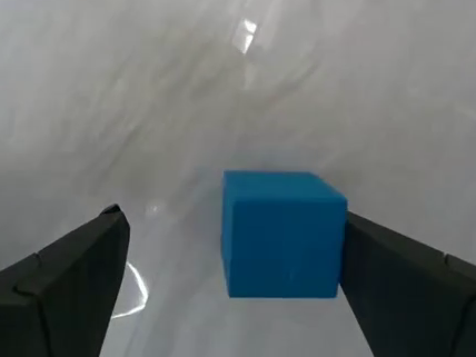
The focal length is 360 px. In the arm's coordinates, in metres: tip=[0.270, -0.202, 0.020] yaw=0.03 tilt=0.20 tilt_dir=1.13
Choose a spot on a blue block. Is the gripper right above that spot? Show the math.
Blue block: at (284, 207)
Where the gripper would land: (229, 223)
Gap right in the image ~ 0.010 m
Gap up in the image ~ 0.010 m
Image right, in the arm's axes = (cos(yaw), sin(yaw)) = (cos(0.03), sin(0.03)) = (1.000, 0.030)
Image up, in the arm's axes = (-sin(yaw), cos(yaw)) = (-0.030, 1.000)
Move = gap right * image right + gap up * image up = 0.010 * (1.000, 0.030) + 0.010 * (-0.030, 1.000) = (0.010, 0.010) m
New position = tip + move = (0.270, -0.202) + (0.010, 0.010) = (0.280, -0.192) m
Distance to move = sqrt(0.010**2 + 0.010**2) = 0.014 m
Lined up (within 0.02 m)? 0.014 < 0.02, so yes
